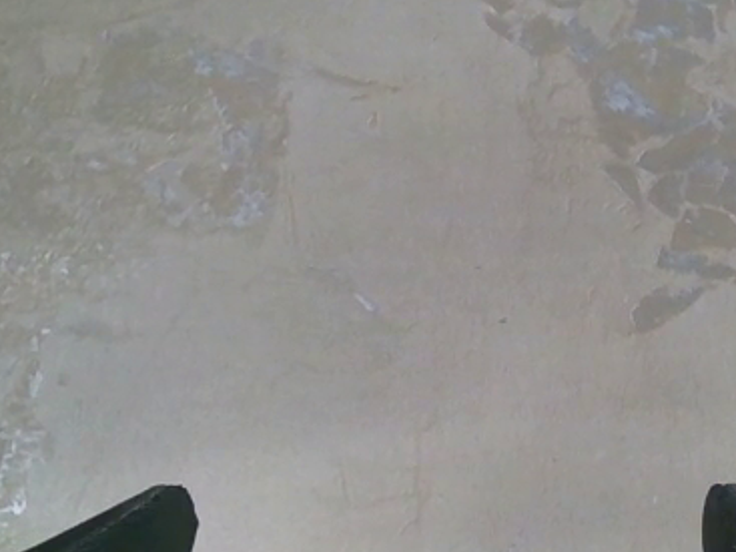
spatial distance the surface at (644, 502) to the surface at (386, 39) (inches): 8.4
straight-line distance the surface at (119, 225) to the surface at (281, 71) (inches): 3.4
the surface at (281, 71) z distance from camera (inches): 14.2
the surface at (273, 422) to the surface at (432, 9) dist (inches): 7.1
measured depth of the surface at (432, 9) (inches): 14.5
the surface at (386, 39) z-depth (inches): 14.3
